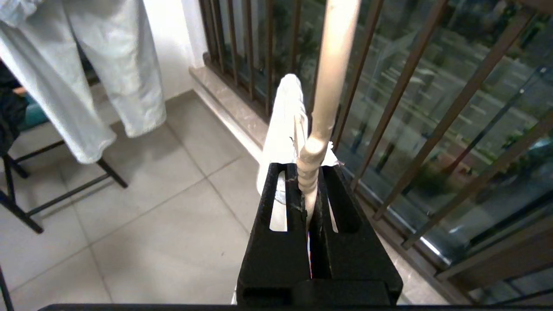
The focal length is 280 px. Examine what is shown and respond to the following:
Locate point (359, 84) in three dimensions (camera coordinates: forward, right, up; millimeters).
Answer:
(792, 235, 209)

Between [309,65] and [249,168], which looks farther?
[249,168]

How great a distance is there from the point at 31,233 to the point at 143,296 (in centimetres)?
71.7

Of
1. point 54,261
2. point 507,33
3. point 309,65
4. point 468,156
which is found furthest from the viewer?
point 54,261

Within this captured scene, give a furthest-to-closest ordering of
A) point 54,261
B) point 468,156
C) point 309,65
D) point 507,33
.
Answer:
point 54,261, point 309,65, point 468,156, point 507,33

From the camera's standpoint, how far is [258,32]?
107.7 cm

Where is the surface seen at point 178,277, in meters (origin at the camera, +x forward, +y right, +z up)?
(1.217, -0.422, -0.514)

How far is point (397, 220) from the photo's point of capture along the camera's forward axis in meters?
0.947

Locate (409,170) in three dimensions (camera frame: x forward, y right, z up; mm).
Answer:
(786, 374, -33)

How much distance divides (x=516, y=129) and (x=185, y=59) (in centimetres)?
156.5

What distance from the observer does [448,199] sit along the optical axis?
2.427 ft

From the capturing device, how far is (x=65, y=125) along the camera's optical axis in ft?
3.106

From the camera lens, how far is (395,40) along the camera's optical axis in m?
0.631

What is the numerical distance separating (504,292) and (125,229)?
4.832ft

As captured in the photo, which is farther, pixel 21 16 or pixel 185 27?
pixel 185 27

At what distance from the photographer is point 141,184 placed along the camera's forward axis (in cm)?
150.7

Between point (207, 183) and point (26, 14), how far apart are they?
0.959 meters

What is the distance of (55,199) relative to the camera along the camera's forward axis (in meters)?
1.369

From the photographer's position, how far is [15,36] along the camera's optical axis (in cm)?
74.8

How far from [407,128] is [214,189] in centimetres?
100.7

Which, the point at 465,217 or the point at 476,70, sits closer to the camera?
the point at 476,70

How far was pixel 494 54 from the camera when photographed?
490 millimetres

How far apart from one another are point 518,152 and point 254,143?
1.024 metres
